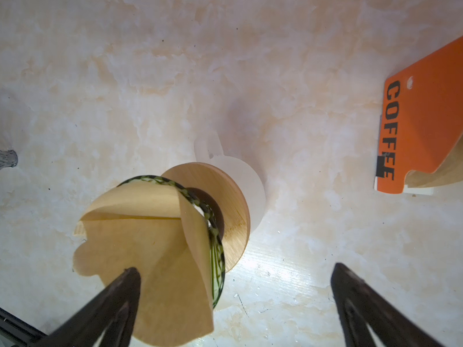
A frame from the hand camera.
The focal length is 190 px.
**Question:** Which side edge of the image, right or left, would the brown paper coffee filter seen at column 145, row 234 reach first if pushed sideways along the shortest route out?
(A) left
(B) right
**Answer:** A

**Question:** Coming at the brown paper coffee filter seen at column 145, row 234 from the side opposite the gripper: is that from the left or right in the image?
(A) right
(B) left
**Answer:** B

